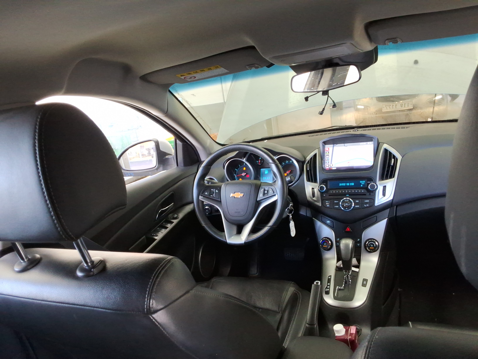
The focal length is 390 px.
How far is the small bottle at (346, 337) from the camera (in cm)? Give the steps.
Edge pixels: (353, 325), (353, 351)
Physical size ≈ 7.9 cm
Size in pixels = 351 − 325 = 26 px
Depth = focal length × physical size / size in pixels = 390 × 7.9 / 26 = 118.5 cm
